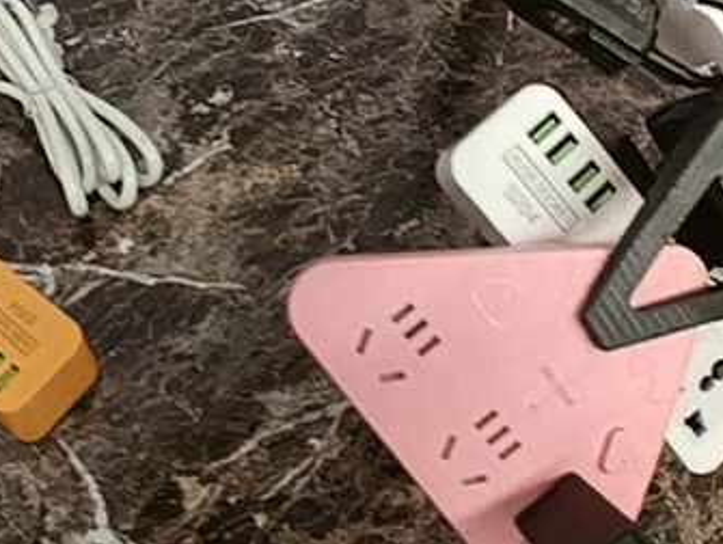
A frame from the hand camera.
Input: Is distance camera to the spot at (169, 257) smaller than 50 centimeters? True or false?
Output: True.
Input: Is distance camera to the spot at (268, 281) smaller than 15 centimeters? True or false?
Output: False.
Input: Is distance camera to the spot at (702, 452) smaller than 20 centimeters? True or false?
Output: False.
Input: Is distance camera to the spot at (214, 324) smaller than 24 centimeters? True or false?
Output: False.
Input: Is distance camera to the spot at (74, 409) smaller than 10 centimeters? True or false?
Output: False.
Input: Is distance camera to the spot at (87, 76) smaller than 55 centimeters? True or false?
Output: True.
